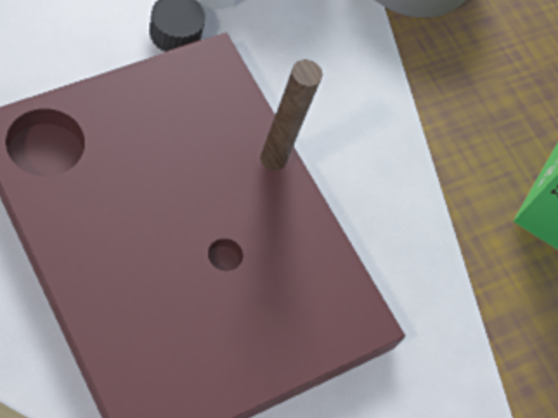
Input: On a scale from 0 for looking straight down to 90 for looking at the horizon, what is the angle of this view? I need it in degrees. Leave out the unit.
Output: 29
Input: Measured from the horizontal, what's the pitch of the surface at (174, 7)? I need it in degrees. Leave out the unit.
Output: 0
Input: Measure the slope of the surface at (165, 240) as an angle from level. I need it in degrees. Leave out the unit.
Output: 0
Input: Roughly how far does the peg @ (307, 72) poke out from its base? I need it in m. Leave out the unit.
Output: 0.07
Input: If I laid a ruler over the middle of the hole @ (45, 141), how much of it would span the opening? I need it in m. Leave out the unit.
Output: 0.03
